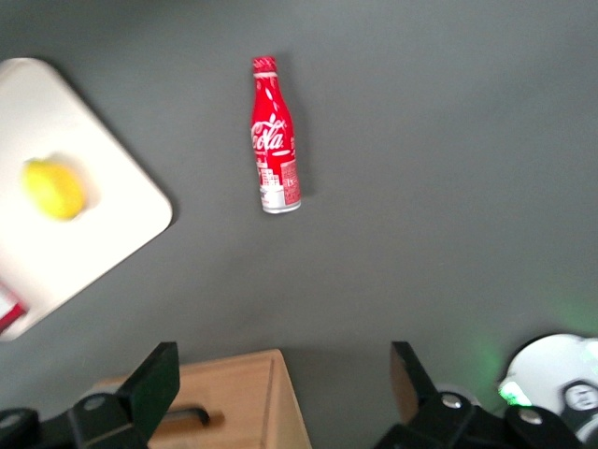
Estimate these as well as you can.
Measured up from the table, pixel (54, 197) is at 2 inches.
